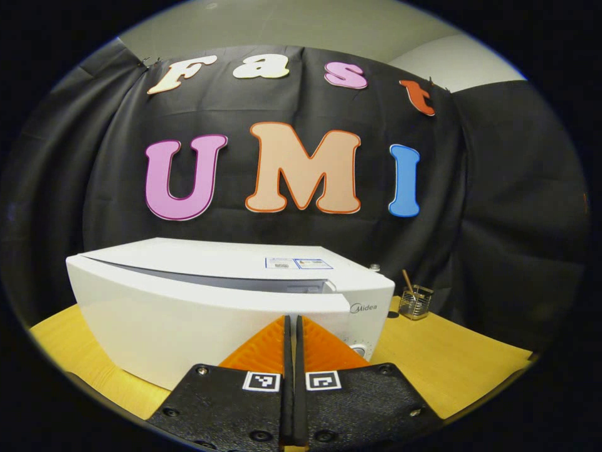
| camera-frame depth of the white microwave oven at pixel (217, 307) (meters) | 0.127 |
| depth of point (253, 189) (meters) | 0.541 |
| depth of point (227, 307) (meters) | 0.129 |
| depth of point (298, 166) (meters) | 0.549 |
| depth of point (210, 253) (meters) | 0.286 |
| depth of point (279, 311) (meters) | 0.134 |
